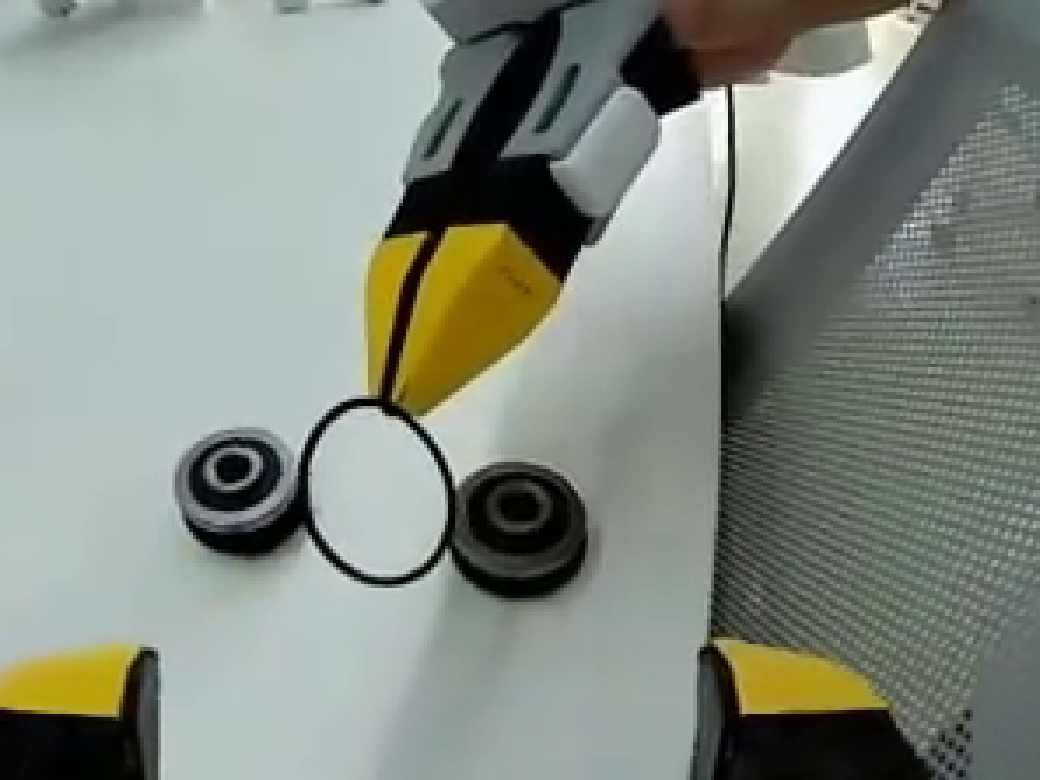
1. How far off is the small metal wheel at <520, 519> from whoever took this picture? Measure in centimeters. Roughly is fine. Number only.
21
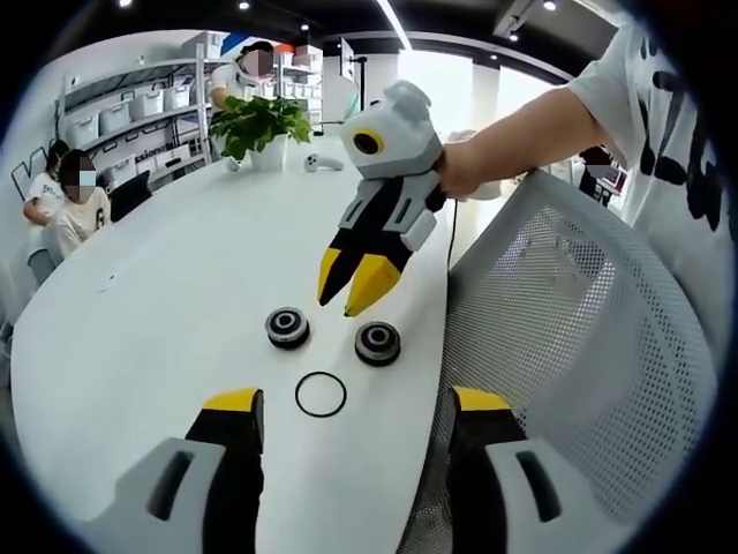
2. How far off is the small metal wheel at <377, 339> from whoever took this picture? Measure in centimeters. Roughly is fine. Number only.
22
